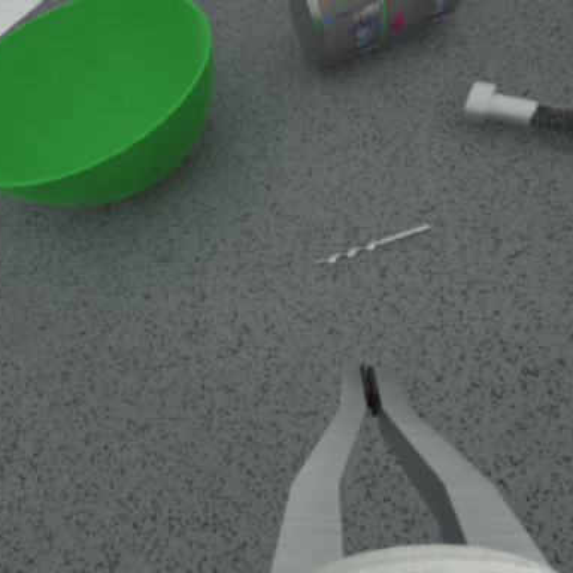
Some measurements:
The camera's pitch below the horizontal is 62 deg.
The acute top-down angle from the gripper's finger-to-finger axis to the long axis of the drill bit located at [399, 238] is 16 deg.
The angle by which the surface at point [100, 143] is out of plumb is 89 deg.
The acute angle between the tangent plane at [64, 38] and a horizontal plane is 68 deg.
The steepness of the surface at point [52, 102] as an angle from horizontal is 51 deg.
